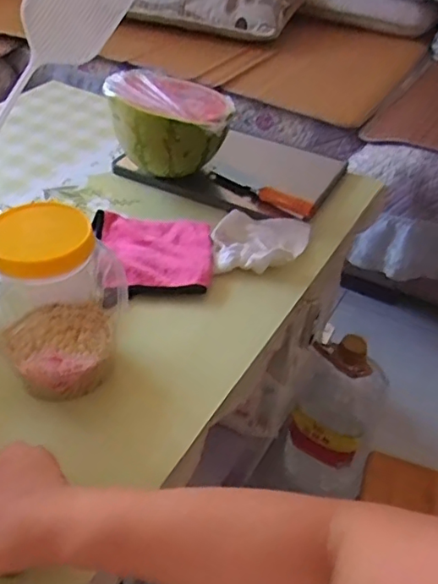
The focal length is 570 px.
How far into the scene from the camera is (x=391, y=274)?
1281 mm

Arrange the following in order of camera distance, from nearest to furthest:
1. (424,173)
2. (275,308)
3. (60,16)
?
(60,16) < (275,308) < (424,173)

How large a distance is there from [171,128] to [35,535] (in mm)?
584

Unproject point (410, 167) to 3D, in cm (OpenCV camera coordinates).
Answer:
(40.0, -26.0, 118.9)

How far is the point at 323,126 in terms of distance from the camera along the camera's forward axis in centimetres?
132.5

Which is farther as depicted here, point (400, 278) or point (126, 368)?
point (400, 278)

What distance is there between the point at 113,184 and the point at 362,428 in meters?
0.615

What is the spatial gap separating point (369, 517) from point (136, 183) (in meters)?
0.699

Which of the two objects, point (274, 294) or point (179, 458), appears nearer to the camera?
point (179, 458)

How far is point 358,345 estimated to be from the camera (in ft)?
3.039

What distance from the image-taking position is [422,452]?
117.2cm

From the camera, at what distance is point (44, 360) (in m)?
0.541

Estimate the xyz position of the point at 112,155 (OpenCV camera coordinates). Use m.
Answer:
(-0.193, -0.249, 1.038)

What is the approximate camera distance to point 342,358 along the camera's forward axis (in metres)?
0.913

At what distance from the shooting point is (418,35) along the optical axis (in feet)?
5.623

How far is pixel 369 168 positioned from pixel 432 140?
2.186 feet

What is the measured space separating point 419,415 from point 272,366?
414 mm

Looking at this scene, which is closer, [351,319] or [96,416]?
[96,416]

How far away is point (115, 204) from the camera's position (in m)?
0.911

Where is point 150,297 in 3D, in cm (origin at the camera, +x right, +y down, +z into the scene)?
(-8.8, 0.8, 72.8)

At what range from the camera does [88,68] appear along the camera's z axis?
5.094ft

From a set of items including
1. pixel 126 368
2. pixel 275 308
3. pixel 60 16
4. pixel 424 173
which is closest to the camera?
pixel 60 16

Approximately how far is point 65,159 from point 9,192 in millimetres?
121
